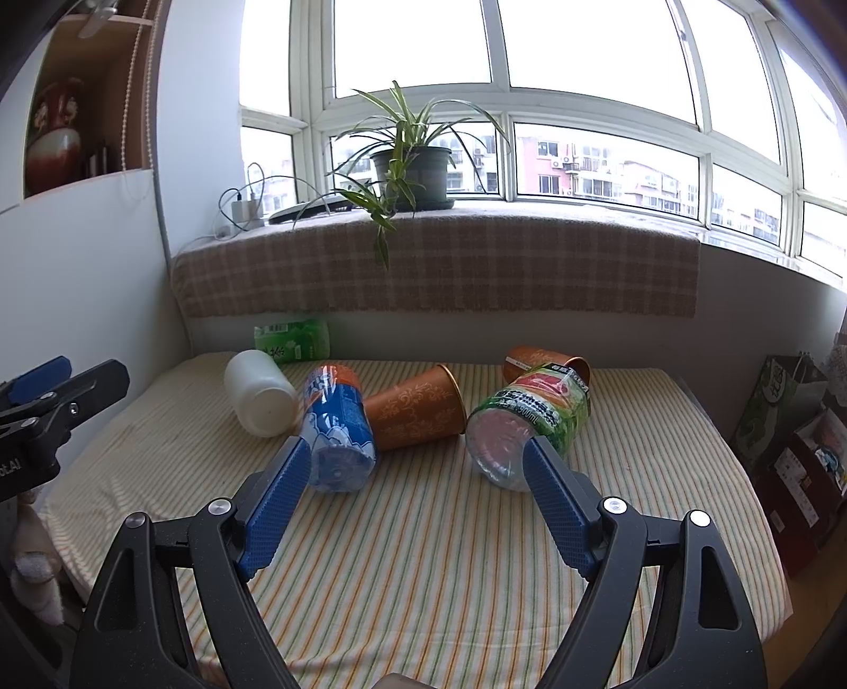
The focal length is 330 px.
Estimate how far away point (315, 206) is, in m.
0.674
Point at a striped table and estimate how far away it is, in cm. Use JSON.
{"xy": [424, 557], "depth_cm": 20.1}
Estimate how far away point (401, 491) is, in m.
0.258
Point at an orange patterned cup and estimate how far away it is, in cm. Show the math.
Position in the image: (416, 408)
Edge pixels: (406, 380), (426, 443)
Size in pixels = √((426 - 406)² + (443 - 380)²) = 66 px
Real size ≈ 6.0 cm
Distance = focal length · real size / size in pixels = 330 · 6.0 / 66 = 30.0 cm
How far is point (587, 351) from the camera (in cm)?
44.5
